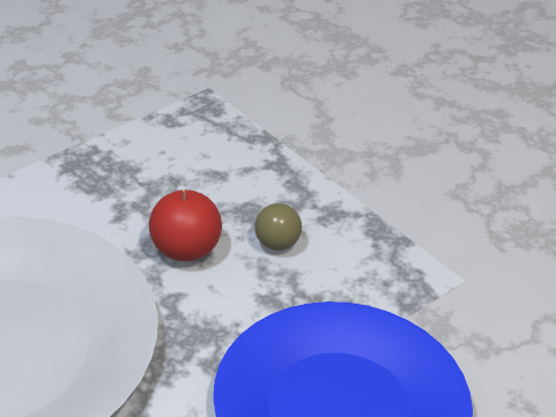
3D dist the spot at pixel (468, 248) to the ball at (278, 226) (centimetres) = 16.7
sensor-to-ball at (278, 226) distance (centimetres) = 84.3
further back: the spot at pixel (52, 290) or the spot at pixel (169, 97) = spot at pixel (169, 97)
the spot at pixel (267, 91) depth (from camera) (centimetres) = 104.8
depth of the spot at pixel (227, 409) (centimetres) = 72.1
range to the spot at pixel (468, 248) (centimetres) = 88.0
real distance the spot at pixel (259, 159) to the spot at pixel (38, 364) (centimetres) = 30.6
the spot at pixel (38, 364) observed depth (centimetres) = 76.1
